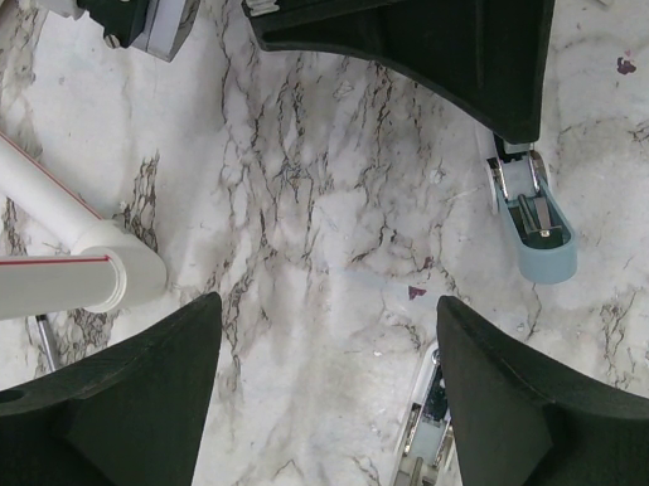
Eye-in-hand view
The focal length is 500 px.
Prompt: What's the camera depth reading for point (534, 217)? A rough figure will do. Don't use digits.
Response: eight inches

Prompt: What depth would a depth sensor at the camera report for point (471, 270)? A rough figure will do. Don't use digits.
Response: ten inches

Prompt: Estimate the distance from the camera to point (524, 393). A rough figure will do. Don't use digits.
Response: three inches

Prompt: Quick one: depth of point (228, 305)? A rough figure will do. Don't use digits.
Response: eleven inches

Prompt: Estimate the distance that separates point (524, 393) and point (591, 372). A rough figure will do. Don't use digits.
Response: eight inches

Prompt: From the camera, how far is point (591, 372)? A rough figure will do. Don't use digits.
Response: nine inches

Prompt: Where along the depth axis is point (366, 243), counting from the camera? A rough figure will do. Don't use digits.
Response: ten inches

Prompt: What depth would a depth sensor at the camera report for point (377, 385)? A rough figure will do. Don't use digits.
Response: ten inches

